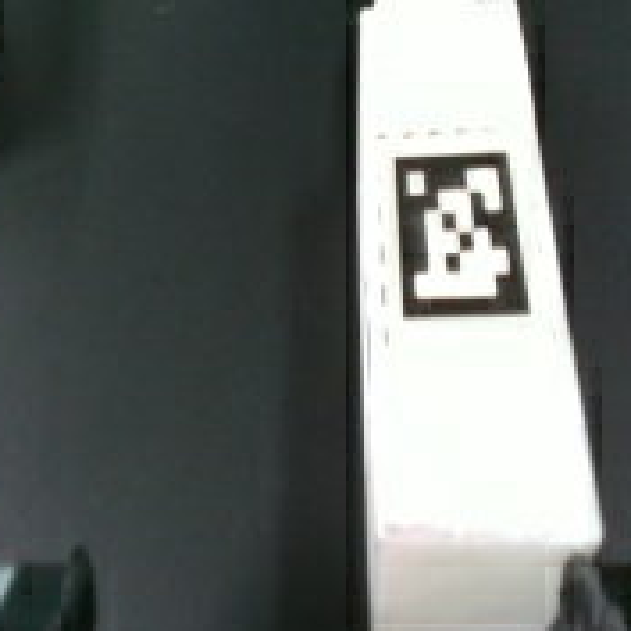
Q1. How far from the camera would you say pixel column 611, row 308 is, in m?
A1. 0.123

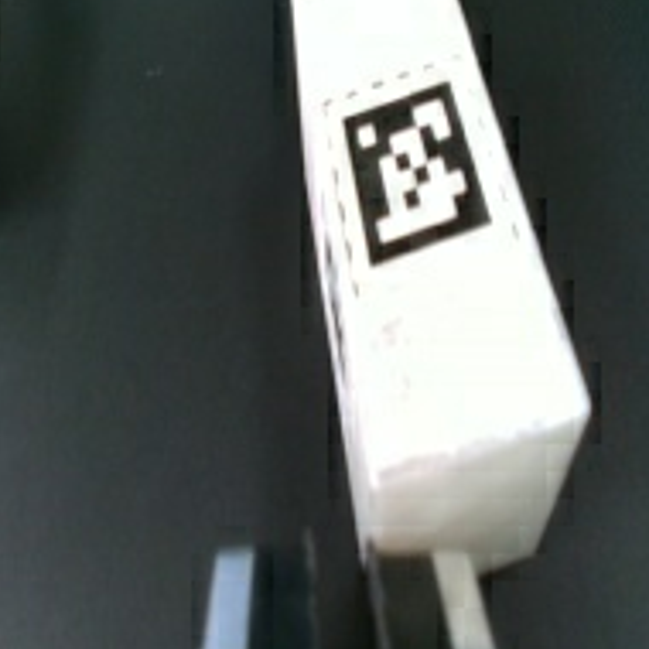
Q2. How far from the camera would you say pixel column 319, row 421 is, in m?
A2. 0.109

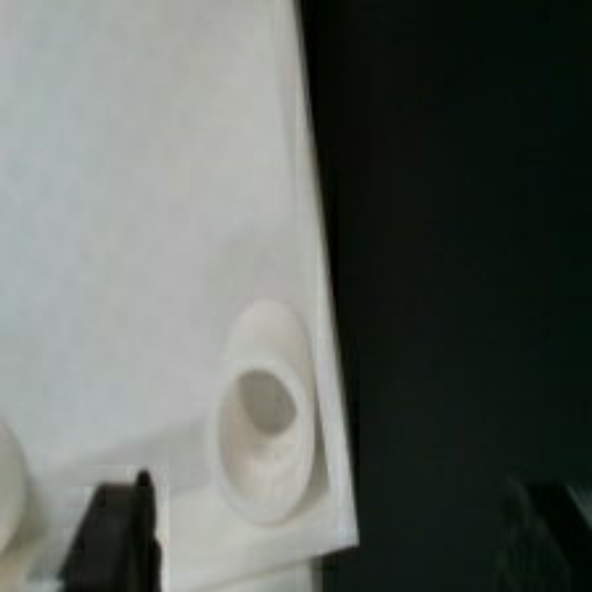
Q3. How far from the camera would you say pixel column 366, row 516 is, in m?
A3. 0.162

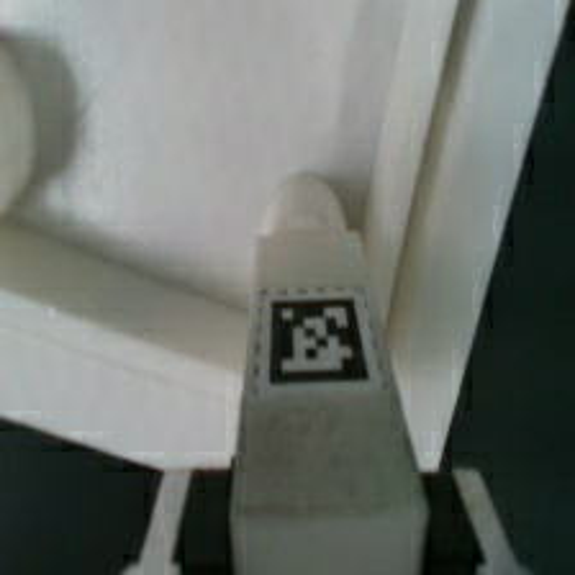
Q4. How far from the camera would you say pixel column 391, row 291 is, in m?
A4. 0.122

